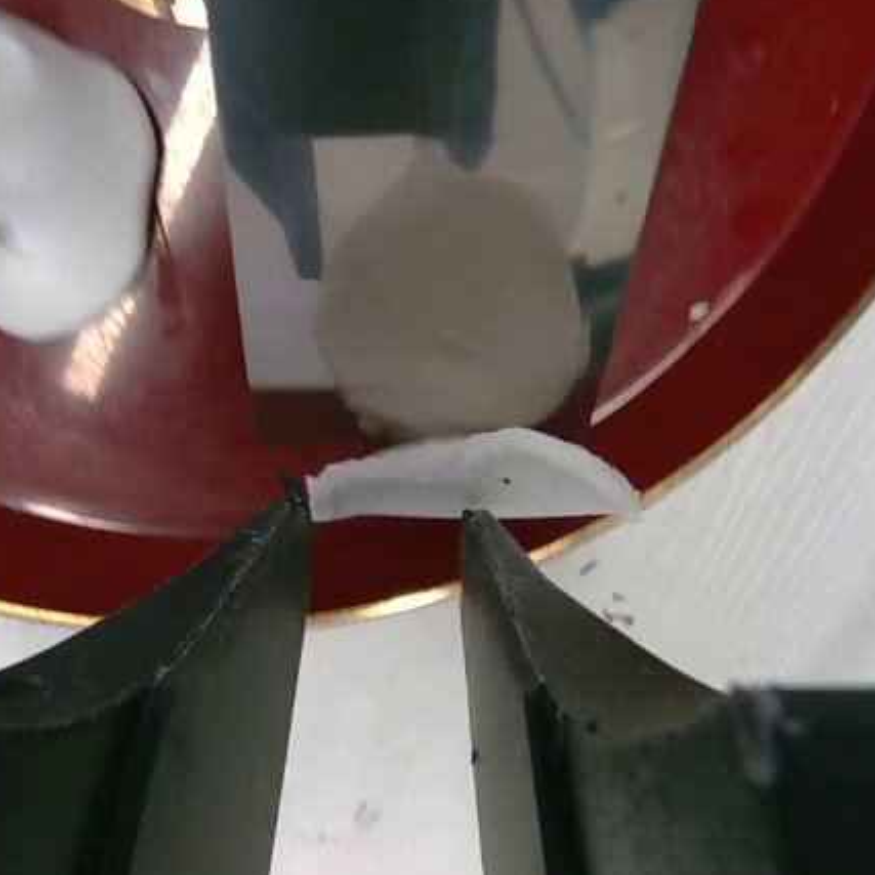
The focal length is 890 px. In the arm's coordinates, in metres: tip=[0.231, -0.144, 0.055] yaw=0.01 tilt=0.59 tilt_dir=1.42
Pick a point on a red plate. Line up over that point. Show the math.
Red plate: at (27, 474)
Spot straight below the gripper: (378, 508)
Offset right in the picture ≈ -0.071 m
Offset up in the picture ≈ -0.005 m, ignoring height (the point only appears above the landing spot because of the viewpoint)
Picture right, in the arm's axes = (cos(yaw), sin(yaw)) = (cos(0.01), sin(0.01)) = (1.000, 0.010)
Picture up, in the arm's axes = (-sin(yaw), cos(yaw)) = (-0.010, 1.000)
Move = offset right * picture right + offset up * picture up = -0.071 * (1.000, 0.010) + (-0.005) * (-0.010, 1.000) = (-0.071, -0.006) m
Goal = tip + move = (0.231, -0.144) + (-0.071, -0.006) = (0.160, -0.150) m
Length of the move = sqrt((-0.071)^2 + (-0.006)^2) = 0.071 m
Lined up already (within 0.02 m)? 0.071 >= 0.02, so no
